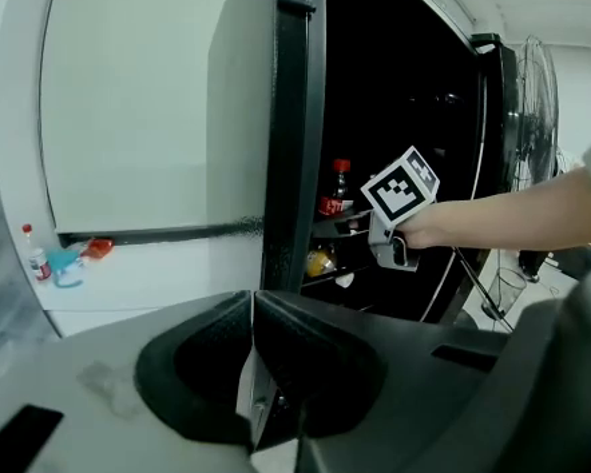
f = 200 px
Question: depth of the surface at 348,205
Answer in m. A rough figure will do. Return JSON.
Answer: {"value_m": 0.32}

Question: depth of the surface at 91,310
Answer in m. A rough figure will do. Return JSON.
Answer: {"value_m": 0.41}

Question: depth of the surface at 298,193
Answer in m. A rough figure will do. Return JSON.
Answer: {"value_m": 0.12}

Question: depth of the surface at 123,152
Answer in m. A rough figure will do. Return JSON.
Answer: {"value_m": 0.48}

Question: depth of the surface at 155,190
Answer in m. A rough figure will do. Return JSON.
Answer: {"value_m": 0.60}

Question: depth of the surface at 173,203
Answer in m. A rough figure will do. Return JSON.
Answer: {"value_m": 0.66}

